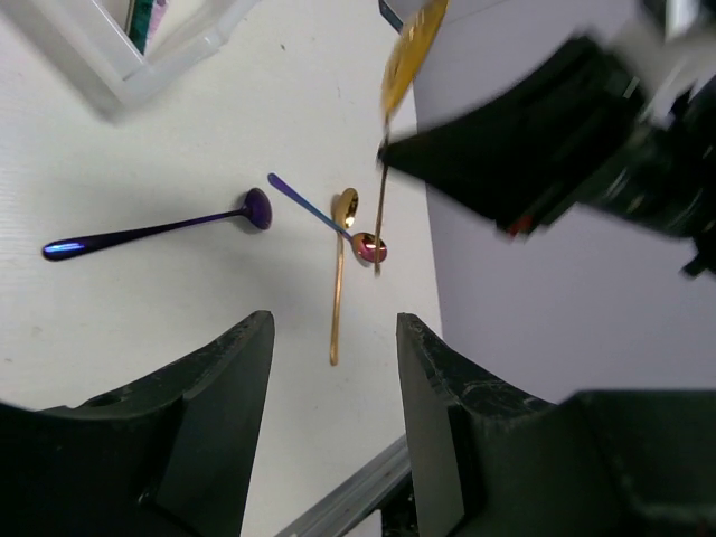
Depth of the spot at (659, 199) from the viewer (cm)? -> 25.2
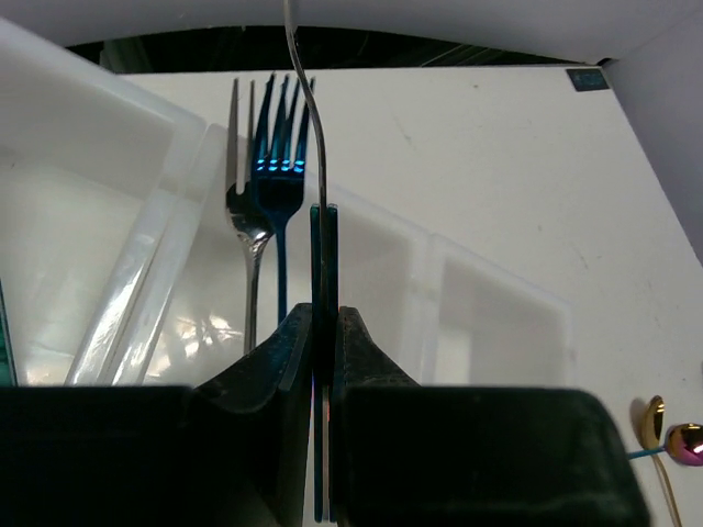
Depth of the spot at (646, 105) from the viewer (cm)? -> 64.4
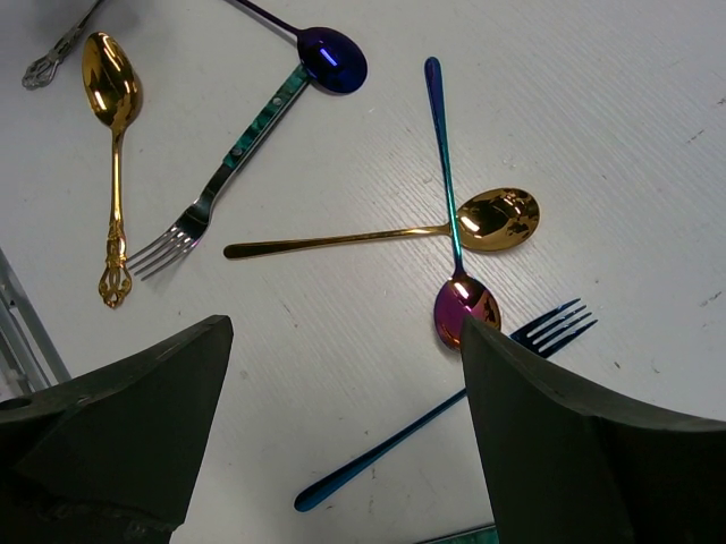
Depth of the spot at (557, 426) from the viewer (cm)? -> 7.7
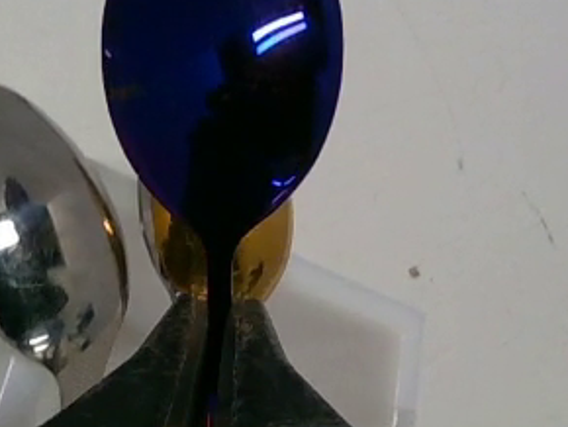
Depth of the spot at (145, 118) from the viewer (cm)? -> 12.8
